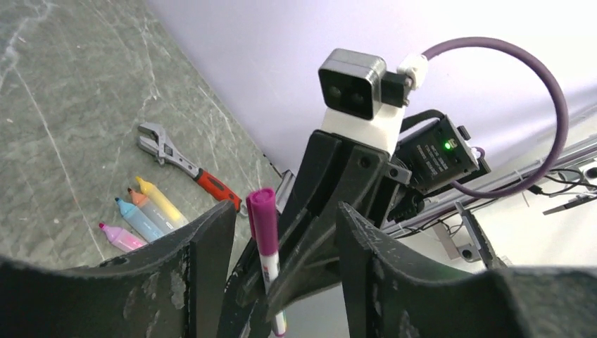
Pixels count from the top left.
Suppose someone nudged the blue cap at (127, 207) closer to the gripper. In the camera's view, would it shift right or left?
Right.

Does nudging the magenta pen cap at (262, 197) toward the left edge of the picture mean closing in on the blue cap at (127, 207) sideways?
Yes.

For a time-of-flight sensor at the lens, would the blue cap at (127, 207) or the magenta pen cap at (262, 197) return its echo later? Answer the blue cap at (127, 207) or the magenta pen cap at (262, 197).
The blue cap.

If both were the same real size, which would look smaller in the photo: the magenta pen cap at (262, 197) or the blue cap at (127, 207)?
The blue cap.

